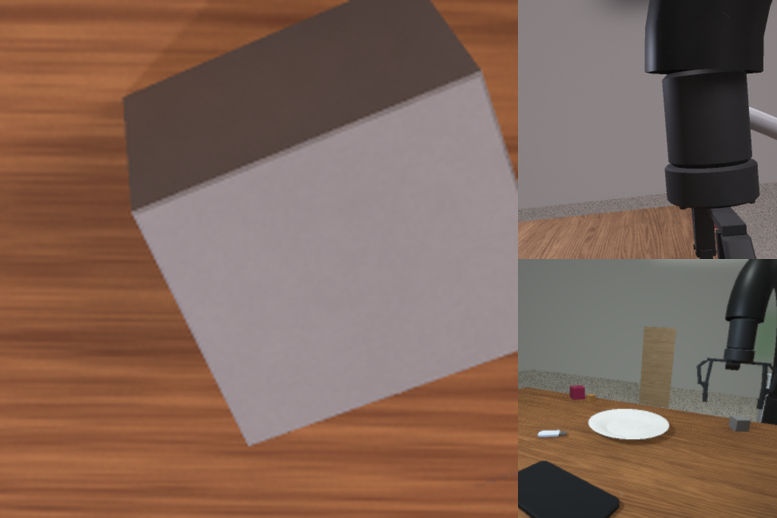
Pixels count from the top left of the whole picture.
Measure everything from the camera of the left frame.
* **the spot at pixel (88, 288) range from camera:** 161 millimeters
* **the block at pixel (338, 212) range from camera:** 126 millimeters
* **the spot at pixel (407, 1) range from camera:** 140 millimeters
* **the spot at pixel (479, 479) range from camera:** 185 millimeters
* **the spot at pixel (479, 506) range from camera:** 187 millimeters
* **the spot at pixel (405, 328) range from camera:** 134 millimeters
